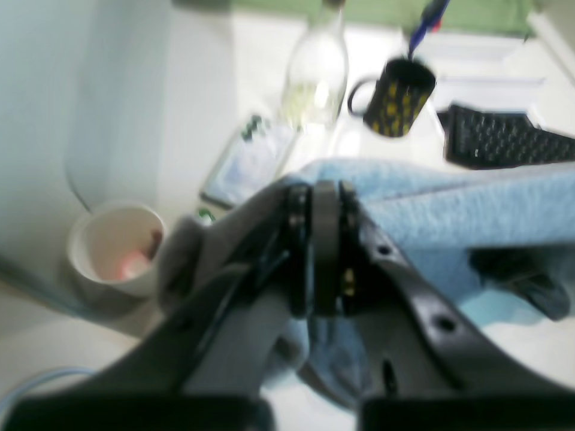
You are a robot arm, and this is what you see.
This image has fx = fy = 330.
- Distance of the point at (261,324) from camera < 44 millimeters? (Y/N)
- N
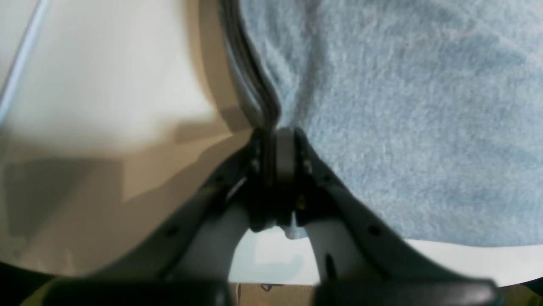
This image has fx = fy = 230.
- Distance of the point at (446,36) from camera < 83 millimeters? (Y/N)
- N
